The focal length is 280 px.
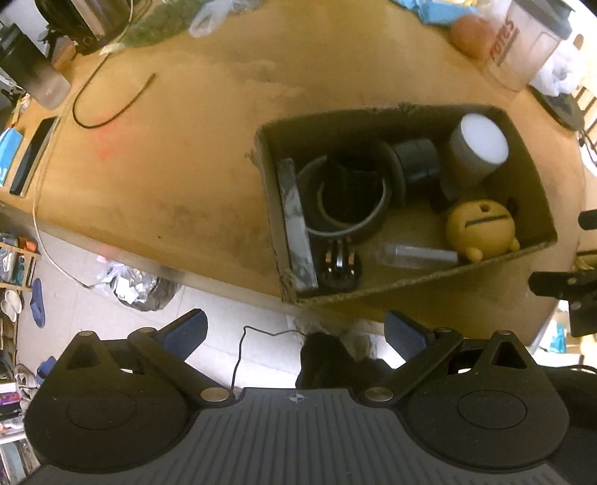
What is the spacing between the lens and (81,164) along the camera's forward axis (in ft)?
0.947

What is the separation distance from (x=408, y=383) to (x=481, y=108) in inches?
9.78

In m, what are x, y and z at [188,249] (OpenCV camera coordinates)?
(-0.102, 0.000, 0.252)

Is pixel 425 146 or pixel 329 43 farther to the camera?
pixel 329 43

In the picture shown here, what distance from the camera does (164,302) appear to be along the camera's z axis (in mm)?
862

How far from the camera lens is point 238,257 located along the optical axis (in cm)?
24.7

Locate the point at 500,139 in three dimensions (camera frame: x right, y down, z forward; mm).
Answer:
(183, -98, 185)

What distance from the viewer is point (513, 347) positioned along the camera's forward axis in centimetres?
6.9

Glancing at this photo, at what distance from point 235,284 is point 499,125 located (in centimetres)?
29.1

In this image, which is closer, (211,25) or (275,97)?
(275,97)

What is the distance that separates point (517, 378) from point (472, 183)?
0.223 metres

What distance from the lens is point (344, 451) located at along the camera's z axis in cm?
4.3

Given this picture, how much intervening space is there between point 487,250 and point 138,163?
367 millimetres

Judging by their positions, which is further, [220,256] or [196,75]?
[196,75]

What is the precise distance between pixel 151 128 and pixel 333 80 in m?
0.229

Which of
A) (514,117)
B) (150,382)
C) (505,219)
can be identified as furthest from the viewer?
(514,117)

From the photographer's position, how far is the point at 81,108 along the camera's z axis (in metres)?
0.318

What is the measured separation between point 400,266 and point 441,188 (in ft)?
0.253

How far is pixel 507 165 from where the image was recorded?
19.6cm

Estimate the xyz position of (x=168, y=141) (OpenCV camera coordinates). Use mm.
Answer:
(-147, -124, 281)

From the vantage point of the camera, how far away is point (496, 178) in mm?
215

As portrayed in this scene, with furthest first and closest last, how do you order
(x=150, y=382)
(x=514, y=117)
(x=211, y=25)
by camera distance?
(x=211, y=25)
(x=514, y=117)
(x=150, y=382)

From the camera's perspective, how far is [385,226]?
0.239 m
